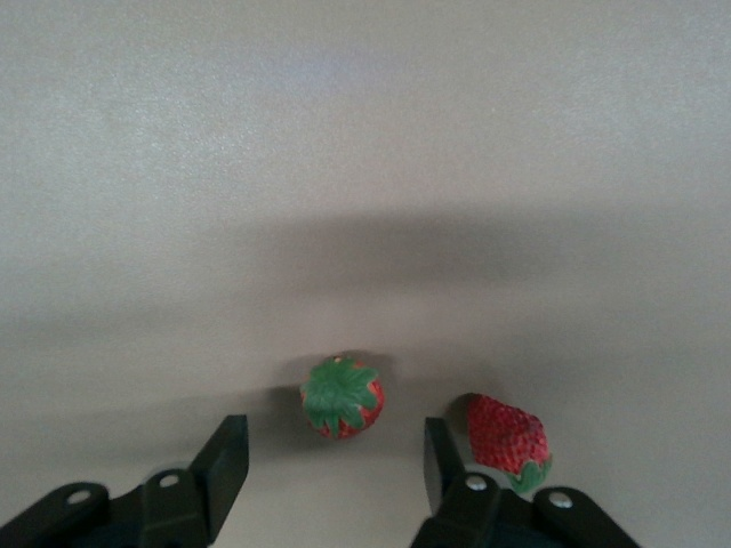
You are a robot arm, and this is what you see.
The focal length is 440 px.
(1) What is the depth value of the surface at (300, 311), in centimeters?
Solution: 17.7 cm
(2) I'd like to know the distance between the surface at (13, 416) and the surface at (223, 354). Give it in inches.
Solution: 3.4 in
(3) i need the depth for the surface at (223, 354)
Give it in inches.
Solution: 7.0 in
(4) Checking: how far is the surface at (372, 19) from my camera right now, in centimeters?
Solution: 15.9 cm
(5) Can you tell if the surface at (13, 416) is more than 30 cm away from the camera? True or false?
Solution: false
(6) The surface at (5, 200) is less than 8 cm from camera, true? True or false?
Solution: false
